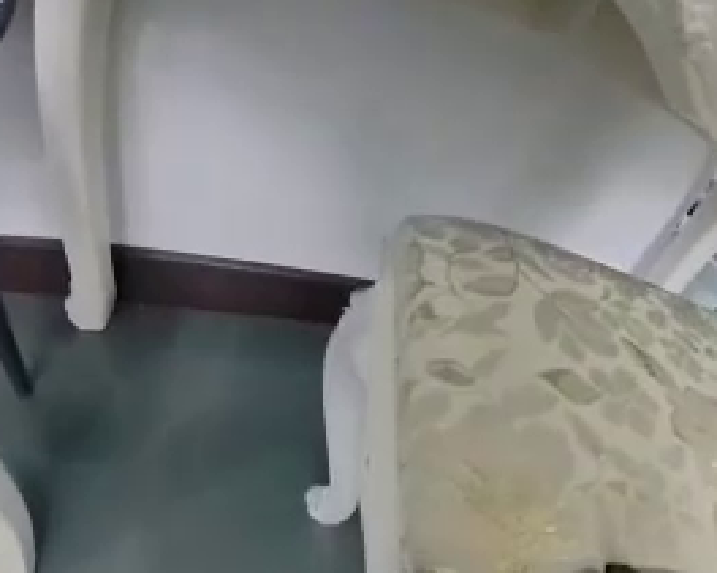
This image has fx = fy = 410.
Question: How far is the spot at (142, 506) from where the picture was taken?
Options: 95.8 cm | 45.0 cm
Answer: 45.0 cm

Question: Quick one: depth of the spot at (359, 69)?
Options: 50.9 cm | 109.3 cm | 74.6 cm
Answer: 50.9 cm

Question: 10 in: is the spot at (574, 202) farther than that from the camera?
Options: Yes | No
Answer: Yes

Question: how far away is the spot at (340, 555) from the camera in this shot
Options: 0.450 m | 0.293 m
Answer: 0.450 m

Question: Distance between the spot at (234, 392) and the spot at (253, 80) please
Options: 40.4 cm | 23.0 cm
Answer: 40.4 cm

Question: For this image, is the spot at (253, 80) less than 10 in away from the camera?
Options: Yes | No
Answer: No

